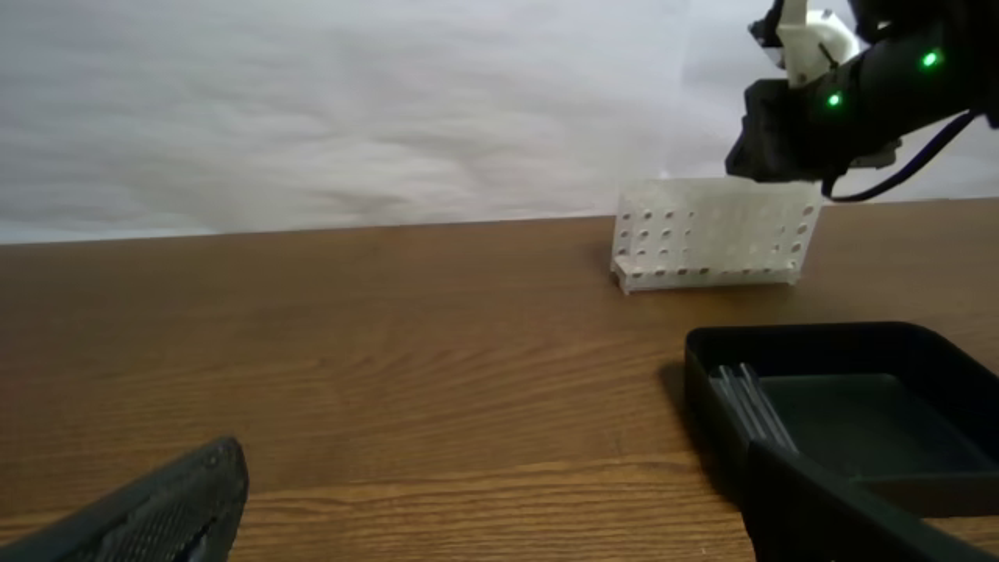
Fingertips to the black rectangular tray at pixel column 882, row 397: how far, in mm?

Distance is 385 mm.

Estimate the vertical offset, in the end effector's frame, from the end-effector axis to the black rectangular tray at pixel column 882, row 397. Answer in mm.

Move the gripper 158 mm down.

